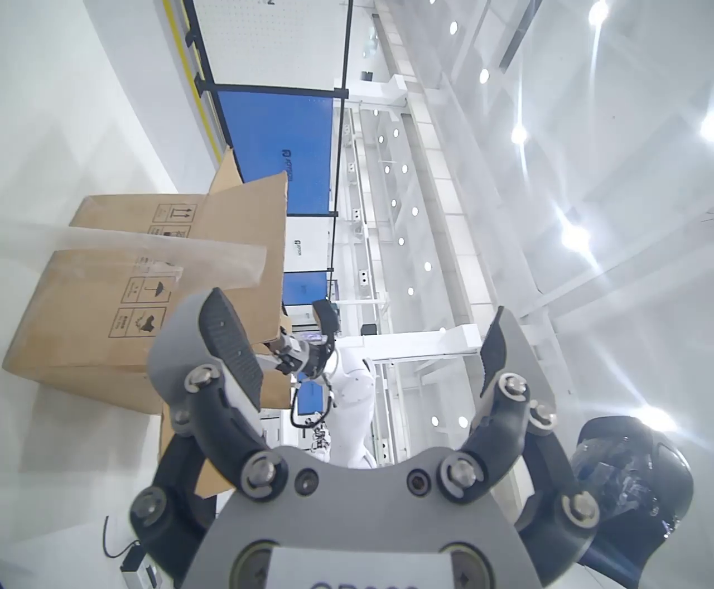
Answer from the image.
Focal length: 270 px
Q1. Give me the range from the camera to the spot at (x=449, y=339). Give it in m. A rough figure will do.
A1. about 4.7 meters

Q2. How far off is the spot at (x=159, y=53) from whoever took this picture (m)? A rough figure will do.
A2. about 1.5 meters

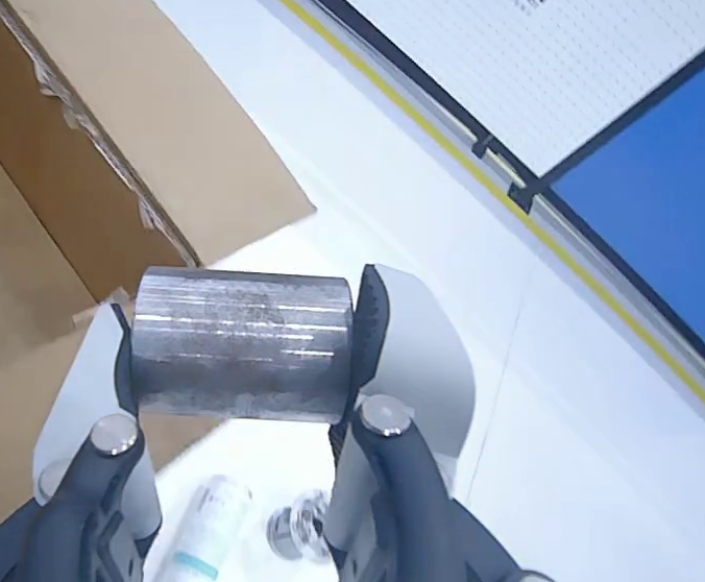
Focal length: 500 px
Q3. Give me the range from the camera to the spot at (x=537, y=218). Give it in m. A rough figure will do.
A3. about 2.5 meters

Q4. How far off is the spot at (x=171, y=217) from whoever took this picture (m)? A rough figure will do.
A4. about 0.3 meters

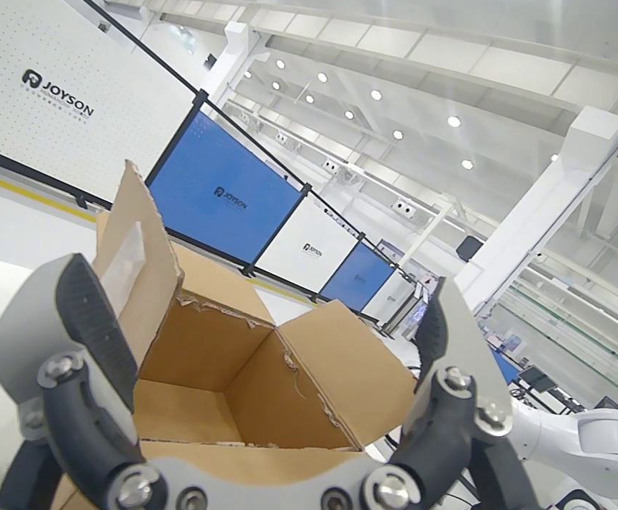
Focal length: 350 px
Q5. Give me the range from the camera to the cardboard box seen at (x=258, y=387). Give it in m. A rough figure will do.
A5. about 0.5 meters

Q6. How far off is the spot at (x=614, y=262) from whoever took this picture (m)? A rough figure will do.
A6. about 6.5 meters

